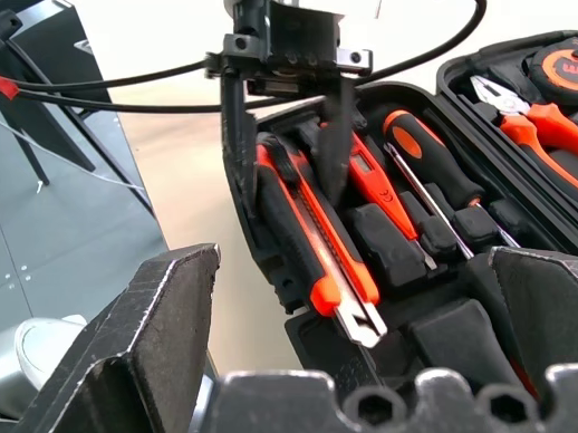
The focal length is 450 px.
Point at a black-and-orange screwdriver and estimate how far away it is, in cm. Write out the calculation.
Pixel: (414, 141)
Opposite edges: (418, 175), (448, 150)
Span in pixels = √((448 - 418)² + (175 - 150)²) = 39 px
Physical span ≈ 2.2 cm
Depth = focal length × physical span / span in pixels = 450 × 2.2 / 39 = 25.4 cm
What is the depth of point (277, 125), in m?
0.279
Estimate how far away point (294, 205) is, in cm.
22.2
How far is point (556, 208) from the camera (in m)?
0.225
